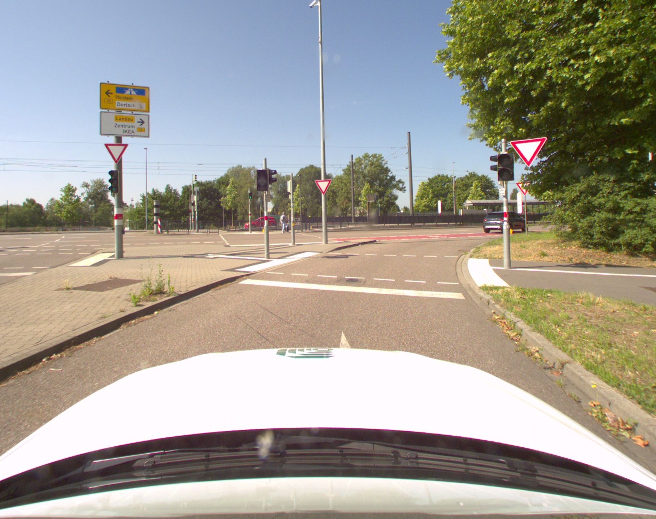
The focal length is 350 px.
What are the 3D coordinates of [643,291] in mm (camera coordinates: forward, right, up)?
(7123, 5821, -537)

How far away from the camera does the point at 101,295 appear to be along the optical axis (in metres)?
6.00

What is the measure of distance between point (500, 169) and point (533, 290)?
418cm

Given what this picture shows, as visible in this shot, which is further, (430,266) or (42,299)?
(430,266)

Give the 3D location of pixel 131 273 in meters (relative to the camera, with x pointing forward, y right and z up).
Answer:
(8.45, -4.95, -0.34)

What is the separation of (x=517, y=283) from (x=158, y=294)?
7.13 m

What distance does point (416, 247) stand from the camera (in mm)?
16090

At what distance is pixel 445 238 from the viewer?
2090cm

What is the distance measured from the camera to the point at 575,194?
12689mm

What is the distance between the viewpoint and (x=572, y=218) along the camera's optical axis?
12.6m

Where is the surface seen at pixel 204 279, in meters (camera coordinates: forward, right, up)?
(7.72, -2.81, -0.44)

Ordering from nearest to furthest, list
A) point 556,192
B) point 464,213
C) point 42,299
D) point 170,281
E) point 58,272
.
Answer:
point 42,299 < point 170,281 < point 58,272 < point 556,192 < point 464,213

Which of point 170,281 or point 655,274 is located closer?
point 170,281

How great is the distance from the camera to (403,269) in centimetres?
1010

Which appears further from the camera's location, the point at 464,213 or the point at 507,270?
the point at 464,213

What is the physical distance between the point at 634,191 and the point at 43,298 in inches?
634

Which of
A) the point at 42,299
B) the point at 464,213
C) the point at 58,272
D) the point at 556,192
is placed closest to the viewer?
the point at 42,299

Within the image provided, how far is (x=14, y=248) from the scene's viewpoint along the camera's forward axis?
15197 millimetres

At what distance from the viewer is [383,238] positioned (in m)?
20.9

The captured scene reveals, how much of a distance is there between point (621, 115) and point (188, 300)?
493 inches

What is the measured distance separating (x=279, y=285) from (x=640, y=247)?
1183 centimetres

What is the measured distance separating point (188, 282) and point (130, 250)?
8.91 meters

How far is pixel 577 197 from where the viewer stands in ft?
42.4
